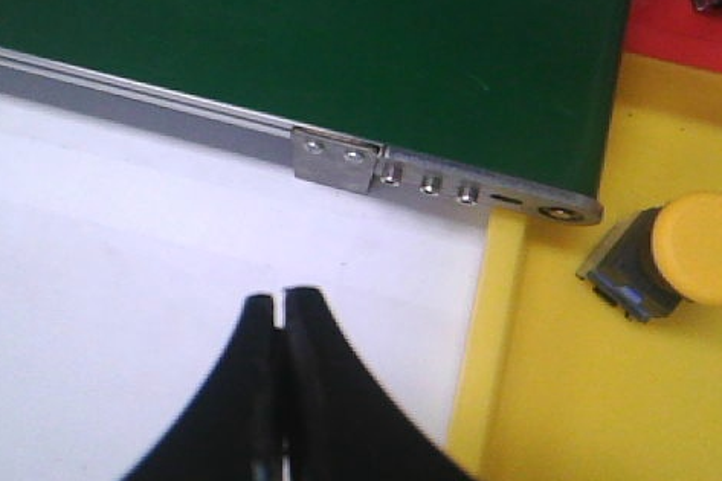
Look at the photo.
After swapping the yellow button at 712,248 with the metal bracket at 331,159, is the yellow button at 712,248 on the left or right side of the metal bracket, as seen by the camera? left
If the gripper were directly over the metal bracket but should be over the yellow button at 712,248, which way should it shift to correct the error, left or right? right
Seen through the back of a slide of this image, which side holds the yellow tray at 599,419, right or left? left
